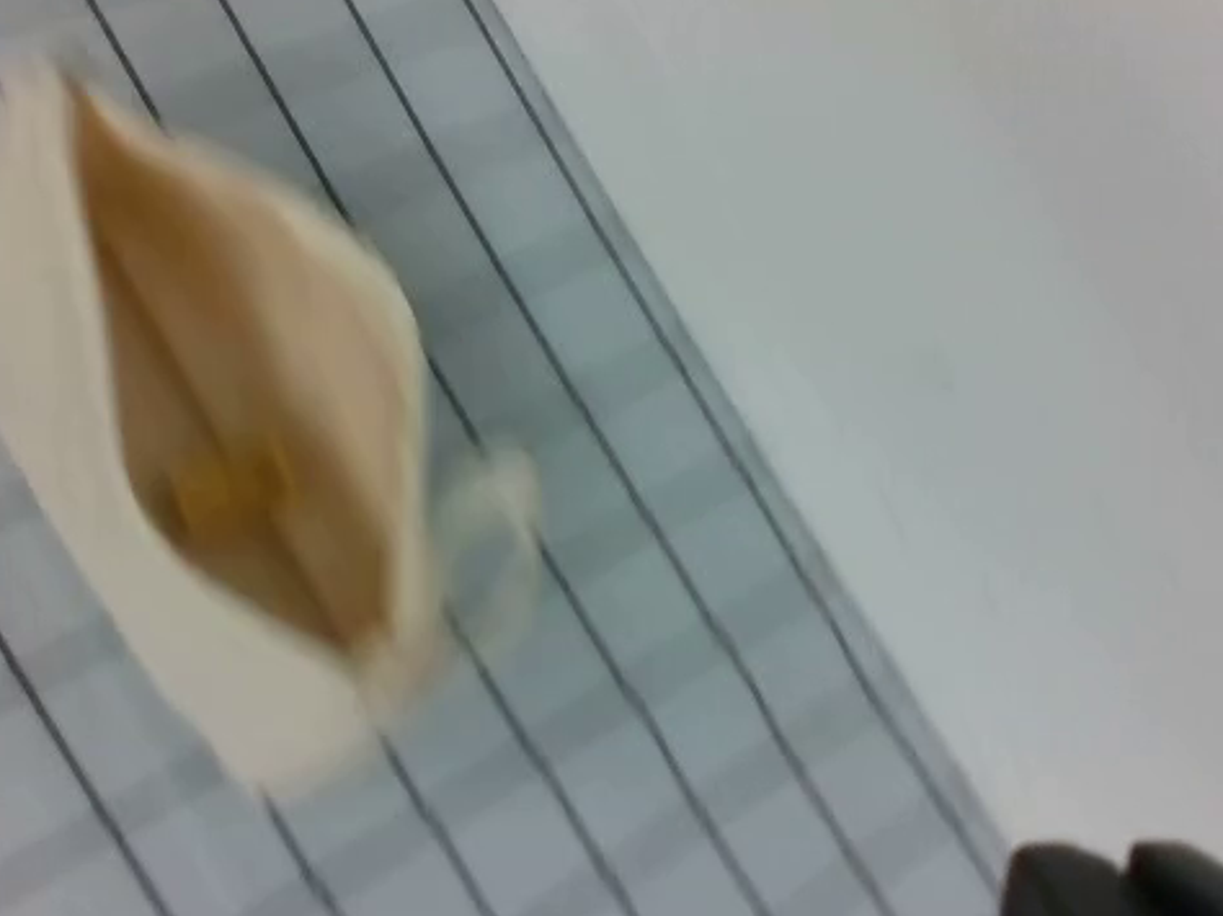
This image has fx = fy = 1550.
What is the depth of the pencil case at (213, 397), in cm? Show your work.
Actual span ≈ 11.2 cm
Opposite edges: (47, 515), (390, 272)
Span in the image = √((390 - 47)² + (515 - 272)²) = 420 px
Distance = focal length × actual span / span in the image = 1550 × 11.2 / 420 = 41.3 cm
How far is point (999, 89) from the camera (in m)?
0.413
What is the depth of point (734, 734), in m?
0.518
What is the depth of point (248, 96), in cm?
49.9
